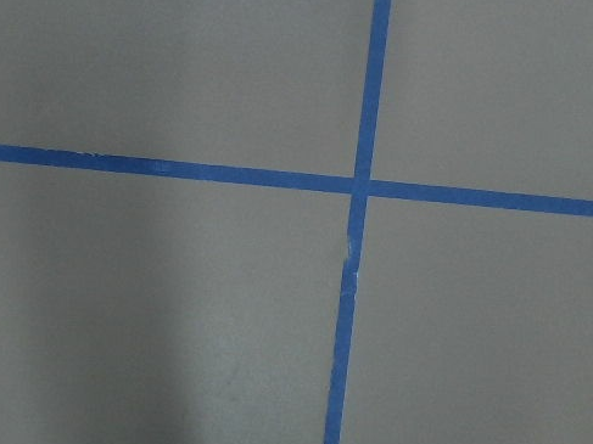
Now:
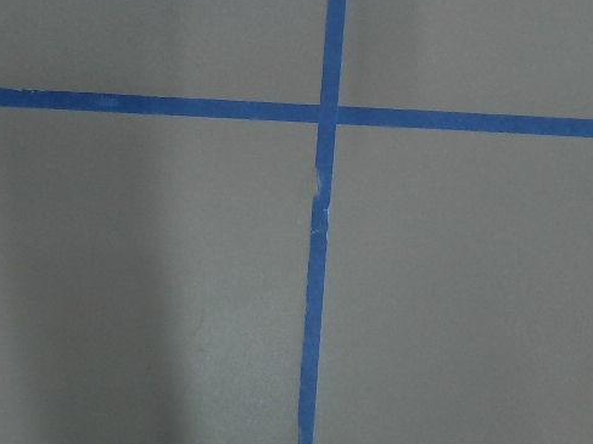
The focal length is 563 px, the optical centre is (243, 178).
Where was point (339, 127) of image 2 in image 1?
[370, 198]
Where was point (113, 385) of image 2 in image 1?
[150, 428]
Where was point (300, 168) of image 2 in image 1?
[333, 234]
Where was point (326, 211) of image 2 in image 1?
[356, 274]
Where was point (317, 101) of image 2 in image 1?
[350, 174]
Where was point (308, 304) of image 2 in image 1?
[335, 360]
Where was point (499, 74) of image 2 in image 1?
[516, 157]
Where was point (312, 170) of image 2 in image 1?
[344, 237]
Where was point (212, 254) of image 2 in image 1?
[249, 310]
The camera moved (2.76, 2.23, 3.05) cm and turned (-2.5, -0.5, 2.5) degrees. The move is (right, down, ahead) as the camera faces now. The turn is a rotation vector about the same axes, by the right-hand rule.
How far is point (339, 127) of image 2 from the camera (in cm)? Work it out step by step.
In image 1: (370, 198)
Lens distortion: small
With the camera's turn undone = (370, 198) rotated by (2.5, 0.5, -2.5) degrees = (375, 168)
Shift in y = 168 - 127 = 41 px
Pixels from centre = 168 - 178 = -10 px
Depth = (focal length * move down - pixels from centre * move ahead) / shift = (563 * 2.23 - (-10) * 3.05) / 41 = (1255.49 - (-30.5)) / 41 = 1285.99 / 41 = 31.4 cm
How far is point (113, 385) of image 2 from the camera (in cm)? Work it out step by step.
In image 1: (150, 428)
Lens distortion: small
With the camera's turn undone = (150, 428) rotated by (2.5, 0.5, -2.5) degrees = (167, 402)
Shift in x = 167 - 113 = 54 px
Pixels from centre = 167 - 243 = -76 px
Depth = (focal length * move right - pixels from centre * move ahead) / shift = (563 * 2.76 - (-76) * 3.05) / 54 = (1553.88 - (-231.8)) / 54 = 1785.68 / 54 = 33.1 cm
